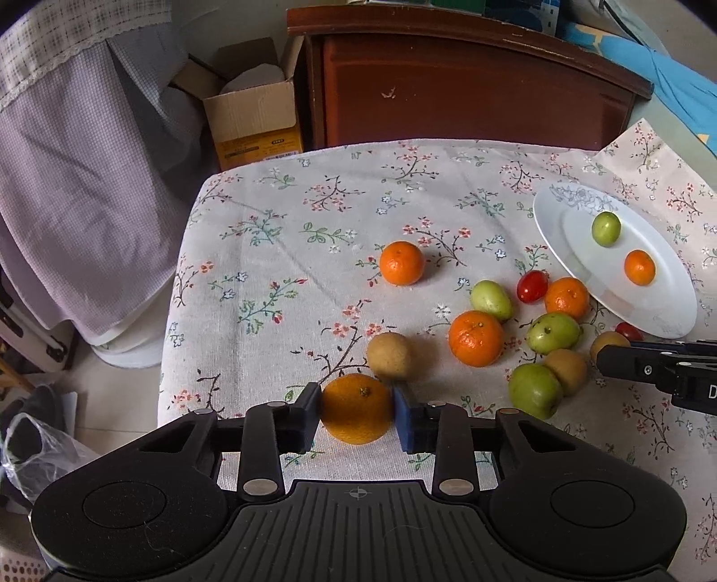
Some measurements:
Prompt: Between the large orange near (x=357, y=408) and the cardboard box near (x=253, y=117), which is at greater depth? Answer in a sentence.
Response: Seen from the camera, of the large orange near (x=357, y=408) and the cardboard box near (x=253, y=117) the further one is the cardboard box.

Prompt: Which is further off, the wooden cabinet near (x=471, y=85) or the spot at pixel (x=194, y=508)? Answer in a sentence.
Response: Out of the wooden cabinet near (x=471, y=85) and the spot at pixel (x=194, y=508), the one further from the camera is the wooden cabinet near (x=471, y=85).

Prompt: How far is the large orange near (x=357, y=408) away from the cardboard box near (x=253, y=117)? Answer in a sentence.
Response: The actual distance between the large orange near (x=357, y=408) and the cardboard box near (x=253, y=117) is close to 41.9 cm.

